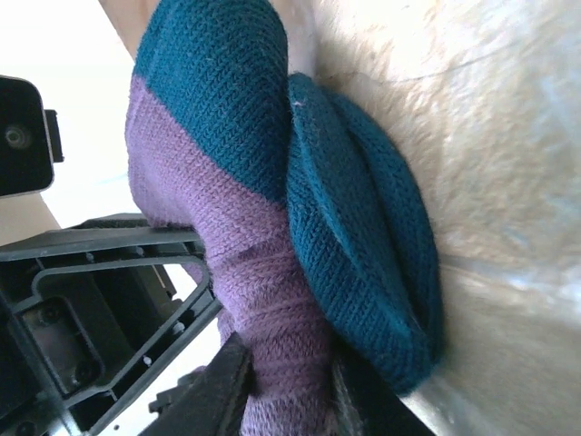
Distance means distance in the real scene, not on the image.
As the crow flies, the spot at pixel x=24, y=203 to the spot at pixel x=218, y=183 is 67.7 cm.
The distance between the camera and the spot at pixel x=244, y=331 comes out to 7.3 cm.
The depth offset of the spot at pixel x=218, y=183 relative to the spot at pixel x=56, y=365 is -3.9 cm.
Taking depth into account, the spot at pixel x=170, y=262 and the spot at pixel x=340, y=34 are 7.3 cm apart.
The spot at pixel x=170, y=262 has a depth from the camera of 10.2 cm.
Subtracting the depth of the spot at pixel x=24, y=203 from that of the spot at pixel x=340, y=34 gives -52.7 cm.
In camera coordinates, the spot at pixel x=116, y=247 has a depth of 10.5 cm.
